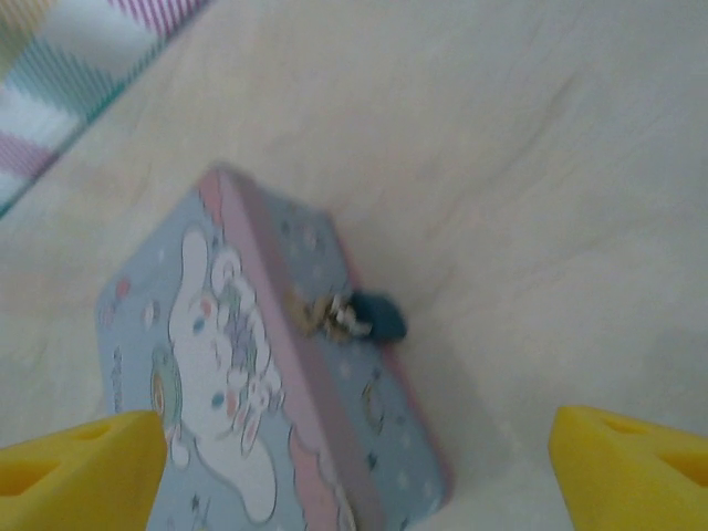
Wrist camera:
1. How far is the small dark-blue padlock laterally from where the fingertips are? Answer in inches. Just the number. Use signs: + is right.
0.4
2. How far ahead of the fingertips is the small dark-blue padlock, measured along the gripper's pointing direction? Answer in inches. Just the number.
3.9
